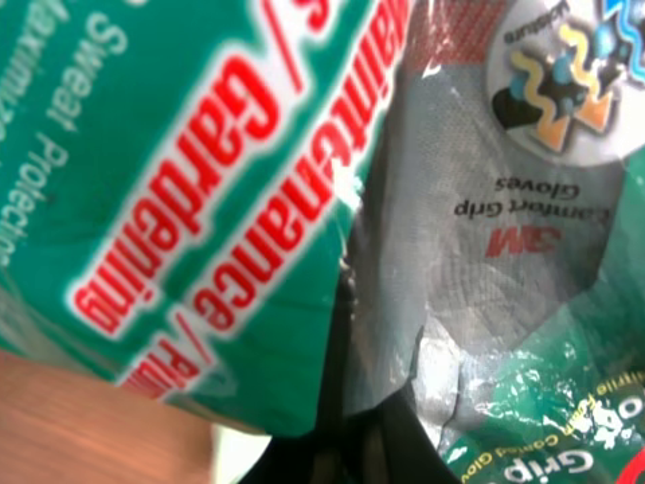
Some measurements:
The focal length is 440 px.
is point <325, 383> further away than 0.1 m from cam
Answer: nope
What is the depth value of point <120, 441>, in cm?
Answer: Around 34.8 cm.
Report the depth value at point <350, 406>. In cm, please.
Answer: It's 6.3 cm away.
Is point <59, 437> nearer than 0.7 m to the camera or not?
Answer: yep
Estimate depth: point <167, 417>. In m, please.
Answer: It's about 0.369 m away.
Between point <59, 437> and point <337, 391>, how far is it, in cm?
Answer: Approximately 35.1 cm.
